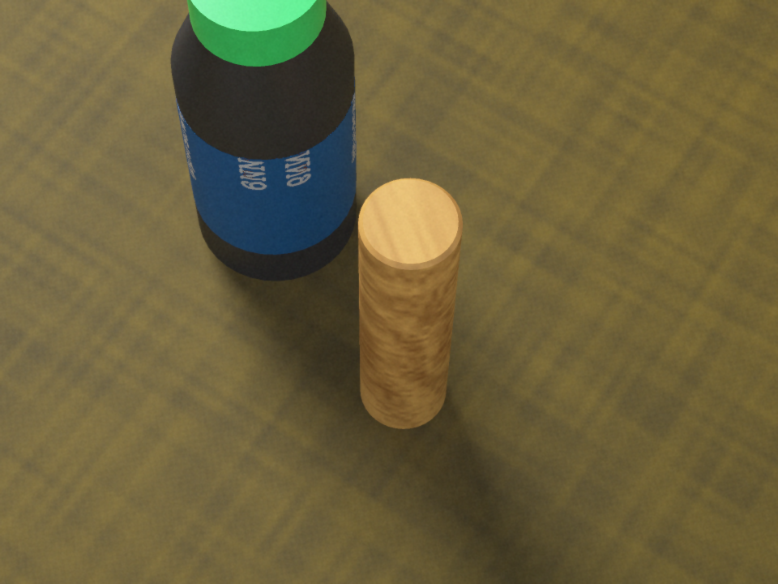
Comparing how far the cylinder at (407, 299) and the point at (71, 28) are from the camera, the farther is the point at (71, 28).
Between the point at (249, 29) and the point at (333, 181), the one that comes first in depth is the point at (249, 29).
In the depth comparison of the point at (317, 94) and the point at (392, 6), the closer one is the point at (317, 94).
